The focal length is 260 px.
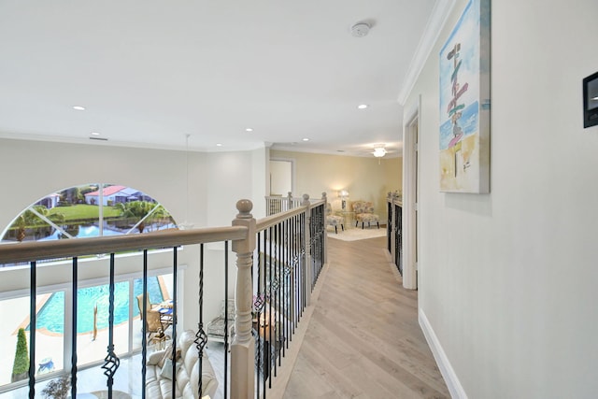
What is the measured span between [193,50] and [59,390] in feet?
20.4

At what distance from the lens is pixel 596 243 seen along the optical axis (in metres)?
0.63

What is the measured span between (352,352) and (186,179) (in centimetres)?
658

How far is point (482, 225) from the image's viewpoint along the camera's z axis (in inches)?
46.7

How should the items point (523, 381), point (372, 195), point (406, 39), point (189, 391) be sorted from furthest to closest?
1. point (372, 195)
2. point (189, 391)
3. point (406, 39)
4. point (523, 381)

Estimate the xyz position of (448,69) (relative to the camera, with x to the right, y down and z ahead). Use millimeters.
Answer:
(867, -751, 1482)

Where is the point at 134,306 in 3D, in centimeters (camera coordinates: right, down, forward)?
(-432, 282, 672)

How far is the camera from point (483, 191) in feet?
3.72

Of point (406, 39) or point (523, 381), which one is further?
point (406, 39)

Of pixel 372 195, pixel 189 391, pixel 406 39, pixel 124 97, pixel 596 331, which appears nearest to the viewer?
pixel 596 331

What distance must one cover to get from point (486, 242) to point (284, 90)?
2.58 metres

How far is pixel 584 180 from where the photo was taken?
658 millimetres

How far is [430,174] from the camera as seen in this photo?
201 centimetres

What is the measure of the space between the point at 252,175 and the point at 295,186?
128 cm

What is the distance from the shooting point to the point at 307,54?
7.20 feet

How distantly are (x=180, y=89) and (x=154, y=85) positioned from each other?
27 cm

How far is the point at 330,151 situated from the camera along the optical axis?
313 inches

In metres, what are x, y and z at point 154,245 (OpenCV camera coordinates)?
(-0.55, 0.17, 0.98)

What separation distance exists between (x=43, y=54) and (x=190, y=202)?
5333 mm

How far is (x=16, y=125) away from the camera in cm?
469

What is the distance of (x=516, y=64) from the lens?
93 centimetres

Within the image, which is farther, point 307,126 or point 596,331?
point 307,126

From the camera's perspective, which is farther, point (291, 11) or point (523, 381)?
point (291, 11)
